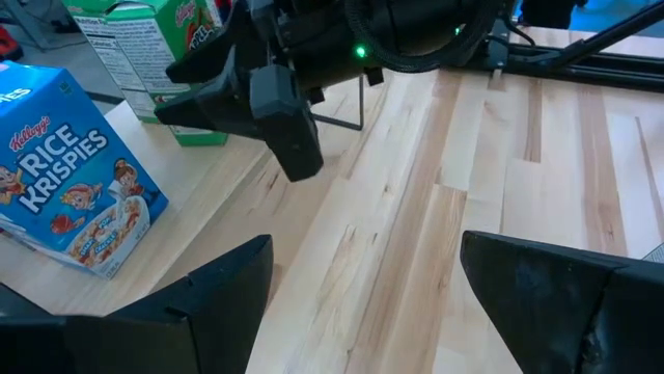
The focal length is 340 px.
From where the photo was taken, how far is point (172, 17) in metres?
0.24

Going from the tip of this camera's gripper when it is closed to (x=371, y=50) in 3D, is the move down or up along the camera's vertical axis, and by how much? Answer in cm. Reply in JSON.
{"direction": "up", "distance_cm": 10.3}

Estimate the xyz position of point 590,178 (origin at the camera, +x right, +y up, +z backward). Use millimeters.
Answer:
(348, 17, -452)

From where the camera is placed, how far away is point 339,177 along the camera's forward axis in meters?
0.48

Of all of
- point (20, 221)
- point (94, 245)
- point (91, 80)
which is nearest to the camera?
point (20, 221)

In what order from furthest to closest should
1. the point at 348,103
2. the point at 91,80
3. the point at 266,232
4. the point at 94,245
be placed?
the point at 91,80 > the point at 348,103 > the point at 266,232 > the point at 94,245

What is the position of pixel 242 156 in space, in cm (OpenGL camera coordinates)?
(-8.3, 3.1, -30.0)

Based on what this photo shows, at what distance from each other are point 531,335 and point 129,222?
0.25m

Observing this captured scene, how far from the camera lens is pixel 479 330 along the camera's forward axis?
333mm

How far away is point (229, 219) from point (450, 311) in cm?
29.0

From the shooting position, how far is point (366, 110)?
1.893 feet

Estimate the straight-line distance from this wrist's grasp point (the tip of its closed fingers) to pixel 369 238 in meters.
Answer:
0.30

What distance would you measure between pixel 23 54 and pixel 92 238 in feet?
11.26

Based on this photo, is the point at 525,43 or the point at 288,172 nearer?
the point at 288,172

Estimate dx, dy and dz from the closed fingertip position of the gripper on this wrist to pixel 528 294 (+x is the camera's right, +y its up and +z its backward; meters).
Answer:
(0.033, -0.004, 0.035)

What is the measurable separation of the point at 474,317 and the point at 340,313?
0.14 m

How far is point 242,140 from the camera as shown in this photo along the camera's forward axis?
0.31 m

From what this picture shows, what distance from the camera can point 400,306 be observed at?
1.158ft

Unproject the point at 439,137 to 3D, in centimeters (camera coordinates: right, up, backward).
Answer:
(16.2, 8.3, -52.2)

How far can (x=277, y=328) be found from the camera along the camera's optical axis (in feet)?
1.13

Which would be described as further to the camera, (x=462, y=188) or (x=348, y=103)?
(x=348, y=103)

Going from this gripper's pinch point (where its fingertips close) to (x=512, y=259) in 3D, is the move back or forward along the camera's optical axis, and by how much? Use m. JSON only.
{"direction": "back", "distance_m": 0.029}

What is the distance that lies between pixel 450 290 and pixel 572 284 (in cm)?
32.1

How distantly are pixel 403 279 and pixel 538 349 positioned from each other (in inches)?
12.14

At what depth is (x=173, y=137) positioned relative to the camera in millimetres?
324

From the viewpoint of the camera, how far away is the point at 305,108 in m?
0.17
